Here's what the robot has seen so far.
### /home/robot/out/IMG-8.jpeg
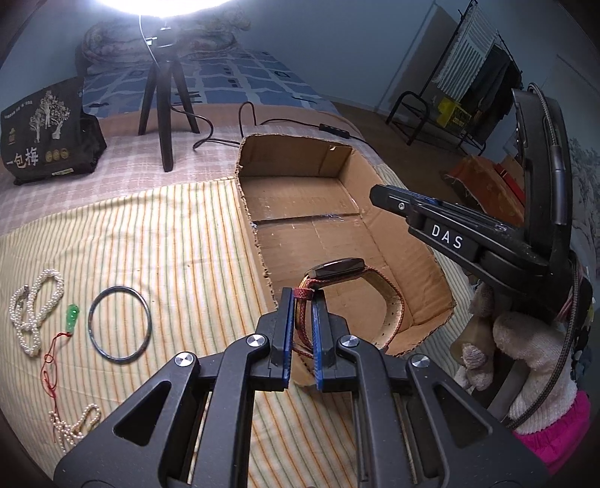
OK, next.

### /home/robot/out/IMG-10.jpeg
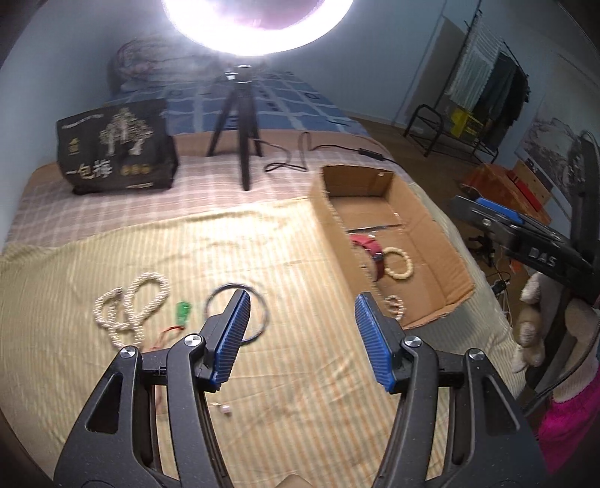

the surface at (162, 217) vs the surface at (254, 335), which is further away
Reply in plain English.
In terms of distance to the camera, between the surface at (162, 217) and the surface at (254, 335) the larger belongs to the surface at (162, 217).
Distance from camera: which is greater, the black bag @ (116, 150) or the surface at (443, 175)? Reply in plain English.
Seen from the camera, of the black bag @ (116, 150) and the surface at (443, 175) the further one is the surface at (443, 175).
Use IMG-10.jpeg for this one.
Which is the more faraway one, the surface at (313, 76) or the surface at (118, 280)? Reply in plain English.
Checking the surface at (313, 76) against the surface at (118, 280), the farther from the camera turns out to be the surface at (313, 76).
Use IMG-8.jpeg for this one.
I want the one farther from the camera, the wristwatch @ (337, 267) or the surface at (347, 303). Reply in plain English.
Of the wristwatch @ (337, 267) and the surface at (347, 303), the one sitting further away is the surface at (347, 303).
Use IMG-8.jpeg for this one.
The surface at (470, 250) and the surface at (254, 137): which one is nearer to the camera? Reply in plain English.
Looking at the surface at (470, 250) and the surface at (254, 137), the camera sits closer to the surface at (470, 250).
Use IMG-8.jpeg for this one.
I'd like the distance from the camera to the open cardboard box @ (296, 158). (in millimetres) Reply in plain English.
The open cardboard box @ (296, 158) sits 300 millimetres from the camera.
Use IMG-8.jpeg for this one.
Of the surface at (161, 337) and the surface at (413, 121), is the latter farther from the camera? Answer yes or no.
yes
